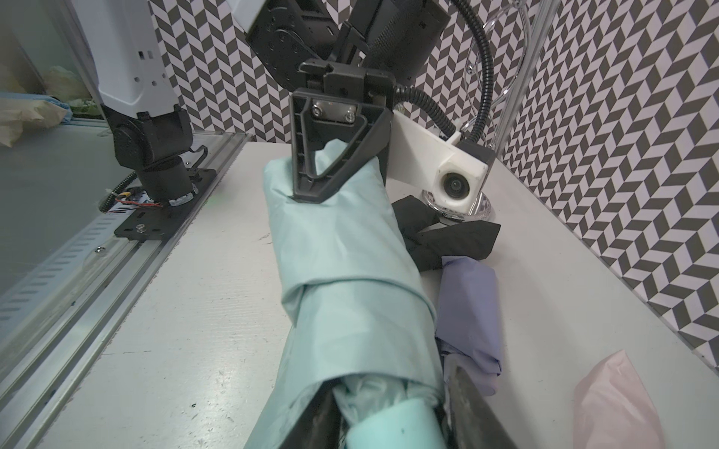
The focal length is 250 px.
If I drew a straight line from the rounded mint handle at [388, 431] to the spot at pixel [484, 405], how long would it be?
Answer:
27mm
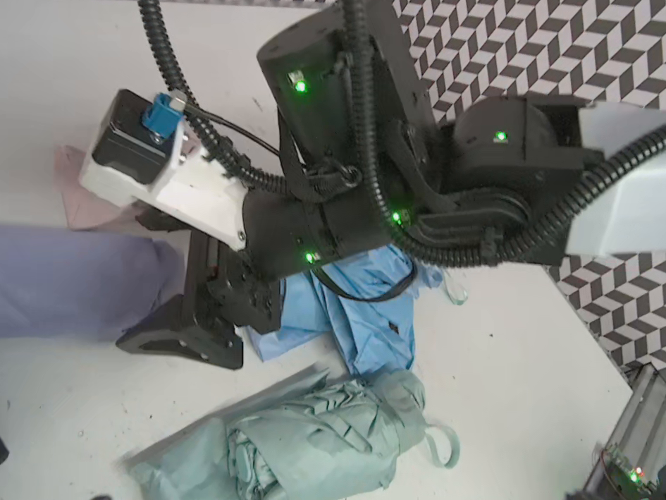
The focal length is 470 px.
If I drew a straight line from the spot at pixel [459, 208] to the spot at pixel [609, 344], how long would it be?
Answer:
647mm
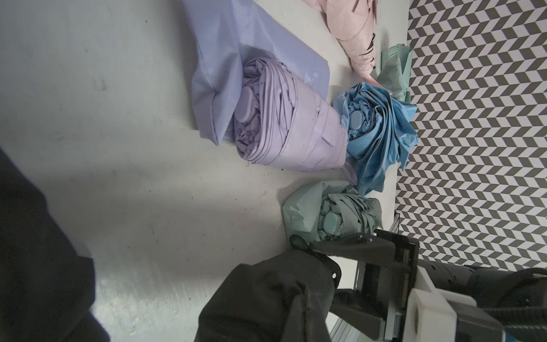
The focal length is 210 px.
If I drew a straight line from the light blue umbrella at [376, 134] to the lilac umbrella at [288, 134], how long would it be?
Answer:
180mm
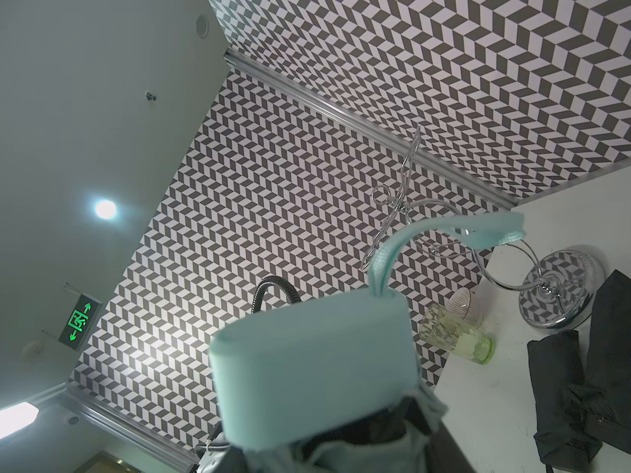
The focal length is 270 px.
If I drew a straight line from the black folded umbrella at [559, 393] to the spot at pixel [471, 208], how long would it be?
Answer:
503mm
